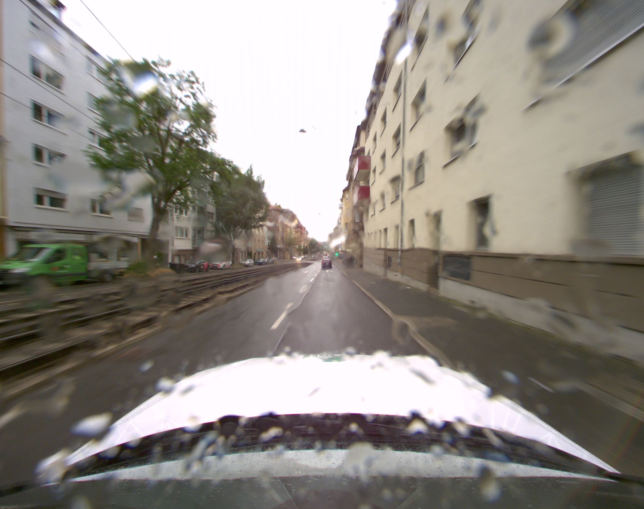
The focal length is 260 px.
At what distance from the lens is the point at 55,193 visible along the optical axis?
56.7 ft

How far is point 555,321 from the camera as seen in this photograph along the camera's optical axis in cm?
451

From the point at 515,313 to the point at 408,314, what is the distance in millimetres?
2206

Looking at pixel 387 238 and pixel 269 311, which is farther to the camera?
pixel 387 238

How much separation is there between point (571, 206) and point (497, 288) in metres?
2.25

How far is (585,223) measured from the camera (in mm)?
4303

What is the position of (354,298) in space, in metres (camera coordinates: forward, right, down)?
(9.81, 1.22, 1.66)

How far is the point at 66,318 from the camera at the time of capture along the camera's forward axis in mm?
6308

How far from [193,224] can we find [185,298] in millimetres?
28313

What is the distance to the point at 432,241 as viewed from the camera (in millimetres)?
10364

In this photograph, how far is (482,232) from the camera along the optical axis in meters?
7.39

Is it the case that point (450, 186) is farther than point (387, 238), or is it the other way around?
point (387, 238)

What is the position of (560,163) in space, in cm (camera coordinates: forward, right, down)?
(449, 412, -154)

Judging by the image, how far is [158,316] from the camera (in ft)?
21.8

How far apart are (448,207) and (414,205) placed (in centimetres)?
345

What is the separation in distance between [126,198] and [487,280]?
28245 mm

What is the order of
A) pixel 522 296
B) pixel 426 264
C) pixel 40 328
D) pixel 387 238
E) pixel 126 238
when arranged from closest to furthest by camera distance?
1. pixel 522 296
2. pixel 40 328
3. pixel 426 264
4. pixel 387 238
5. pixel 126 238

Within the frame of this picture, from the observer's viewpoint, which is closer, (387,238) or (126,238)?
(387,238)

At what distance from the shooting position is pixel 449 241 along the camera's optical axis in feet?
28.1

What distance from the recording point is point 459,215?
7920 millimetres

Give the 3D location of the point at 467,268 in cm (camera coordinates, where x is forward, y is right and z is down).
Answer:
(748, 420, 39)

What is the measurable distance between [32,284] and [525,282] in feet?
62.9

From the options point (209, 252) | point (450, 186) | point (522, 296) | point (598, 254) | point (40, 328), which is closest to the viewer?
point (598, 254)
